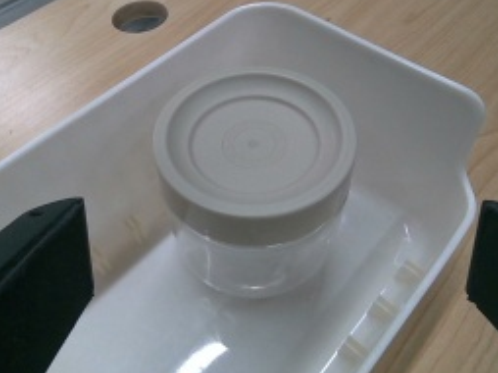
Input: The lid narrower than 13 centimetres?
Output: Yes
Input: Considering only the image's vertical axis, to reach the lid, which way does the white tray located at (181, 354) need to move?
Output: Up
